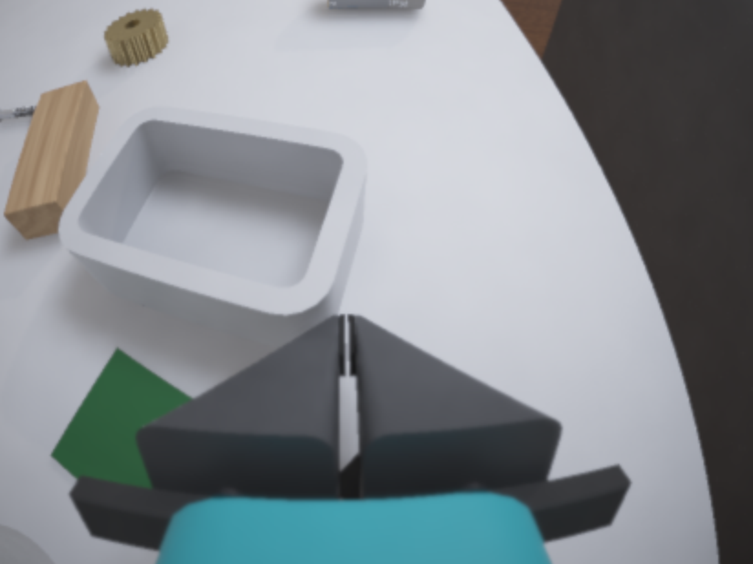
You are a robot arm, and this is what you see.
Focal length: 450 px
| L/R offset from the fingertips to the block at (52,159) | 13.1 centimetres to the left |
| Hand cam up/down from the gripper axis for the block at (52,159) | up |
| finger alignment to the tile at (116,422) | 7.9 centimetres to the left, 3.5 centimetres down |
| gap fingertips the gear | 20.3 centimetres |
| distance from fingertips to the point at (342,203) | 3.7 centimetres |
